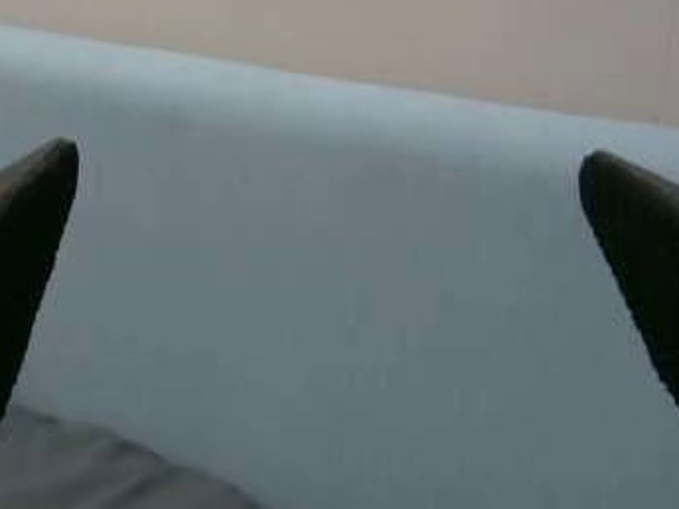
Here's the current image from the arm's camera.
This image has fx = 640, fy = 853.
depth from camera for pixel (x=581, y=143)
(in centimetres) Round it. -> About 63 cm.
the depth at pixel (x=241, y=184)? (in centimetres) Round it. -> About 71 cm.
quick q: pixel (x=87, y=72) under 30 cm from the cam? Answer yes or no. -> No.
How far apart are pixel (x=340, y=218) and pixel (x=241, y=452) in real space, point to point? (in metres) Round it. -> Estimated: 0.25 m.
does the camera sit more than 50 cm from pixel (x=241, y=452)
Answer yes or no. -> Yes.
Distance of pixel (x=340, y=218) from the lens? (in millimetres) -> 694 mm from the camera.
